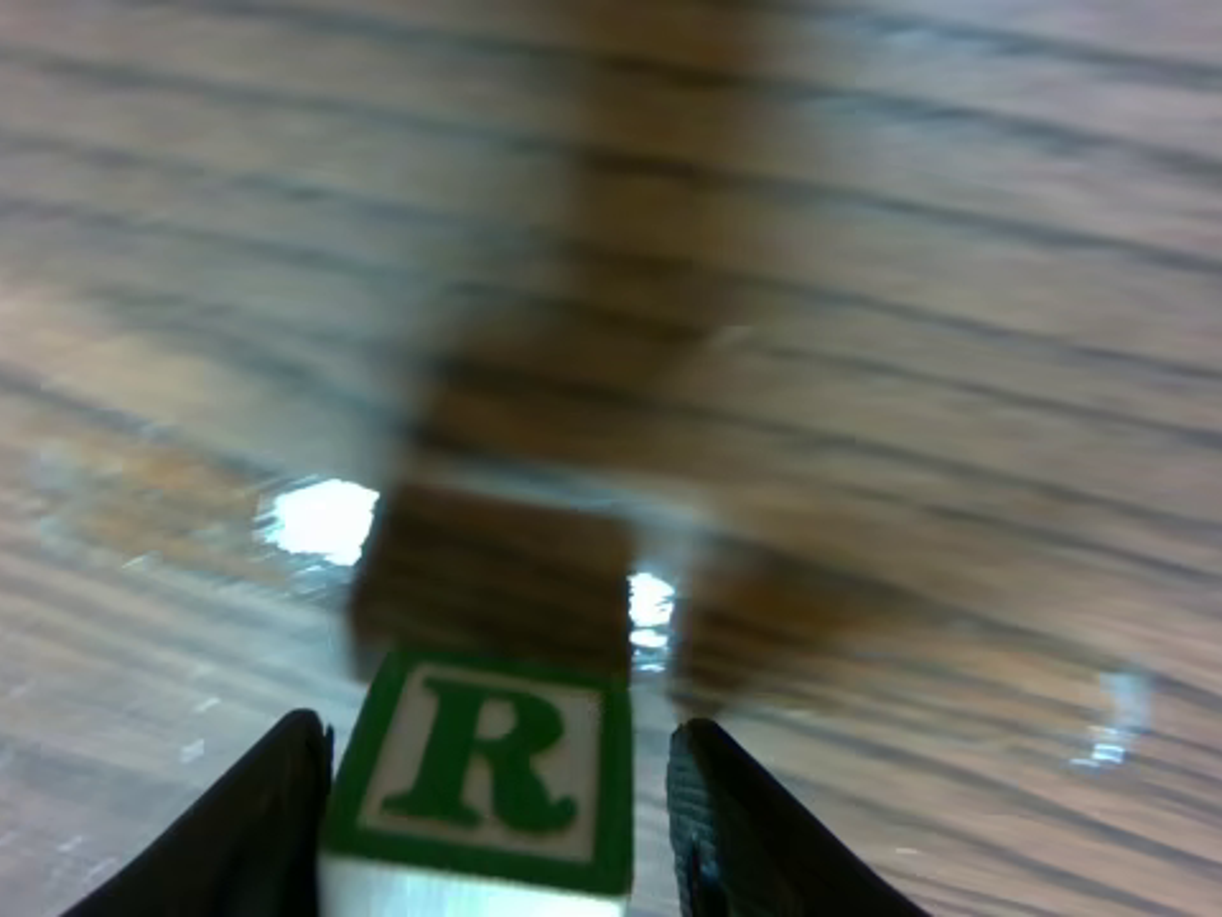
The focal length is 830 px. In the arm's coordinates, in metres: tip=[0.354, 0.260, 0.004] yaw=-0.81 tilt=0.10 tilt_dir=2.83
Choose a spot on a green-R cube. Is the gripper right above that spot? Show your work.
Green-R cube: pixel (482, 793)
Spot straight below the gripper: (528, 700)
Error right in the image ~ -0.002 m
Error up in the image ~ 0.009 m, after correcting for the viewing angle (in raw pixels, the point is below the landing spot)
Image right, in the arm's axes = (cos(yaw), sin(yaw)) = (cos(-0.81), sin(-0.81)) = (0.689, -0.724)
Image up, in the arm's axes = (-sin(yaw), cos(yaw)) = (0.724, 0.689)
Move = error right * image right + error up * image up = -0.002 * (0.689, -0.724) + 0.009 * (0.724, 0.689) = (0.005, 0.008) m
Target = tip + move = (0.354, 0.260) + (0.005, 0.008) = (0.359, 0.268) m
Distance to move = sqrt(0.005**2 + 0.008**2) = 0.009 m
Lined up (within 0.02 m)? 0.009 < 0.02, so yes
